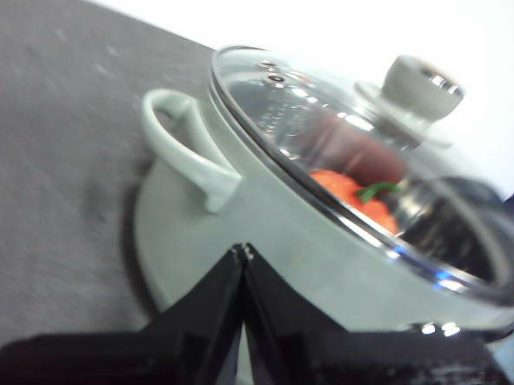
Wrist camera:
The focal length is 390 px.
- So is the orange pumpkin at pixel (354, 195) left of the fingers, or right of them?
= right
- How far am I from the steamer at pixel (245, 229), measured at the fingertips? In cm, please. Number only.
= 5
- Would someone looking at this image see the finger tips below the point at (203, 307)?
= No.
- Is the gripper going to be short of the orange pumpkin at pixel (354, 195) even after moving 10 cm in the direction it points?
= Yes.
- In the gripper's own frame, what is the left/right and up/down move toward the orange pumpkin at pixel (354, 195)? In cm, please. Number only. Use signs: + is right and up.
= (8, -4)
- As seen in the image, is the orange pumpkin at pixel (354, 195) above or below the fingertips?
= Above.
